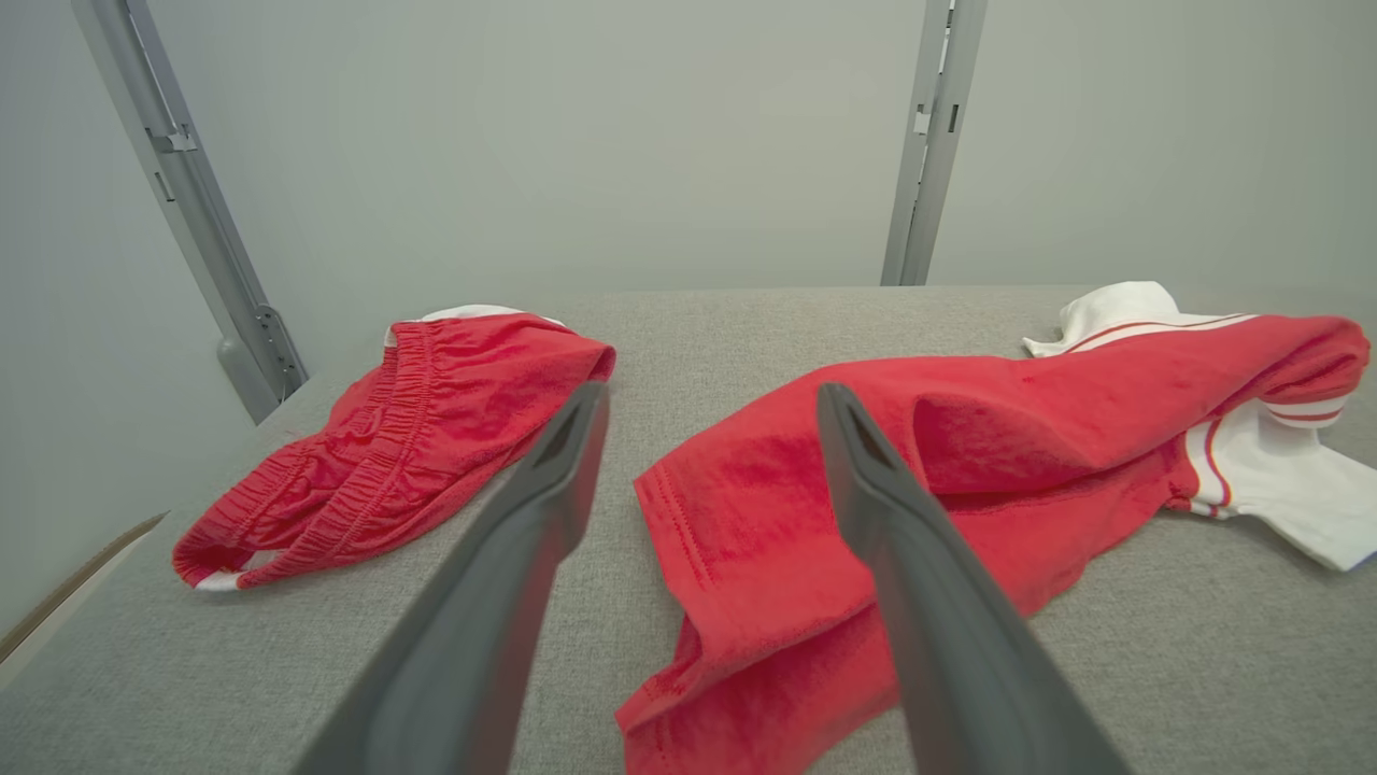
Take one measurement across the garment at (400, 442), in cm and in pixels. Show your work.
Real size ≈ 20.1 cm
Endpoints: (240, 589), (539, 316)
Apparent size = √((539 - 240)² + (589 - 316)²) = 405 px
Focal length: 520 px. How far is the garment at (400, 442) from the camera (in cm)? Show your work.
Distance = focal length × real size / apparent size = 520 × 20.1 / 405 = 25.8 cm
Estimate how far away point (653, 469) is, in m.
0.25
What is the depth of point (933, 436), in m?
0.21
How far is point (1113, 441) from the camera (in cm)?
23.2
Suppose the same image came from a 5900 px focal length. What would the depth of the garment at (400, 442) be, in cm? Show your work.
Distance = focal length × real size / apparent size = 5900 × 20.1 / 405 = 292.8 cm
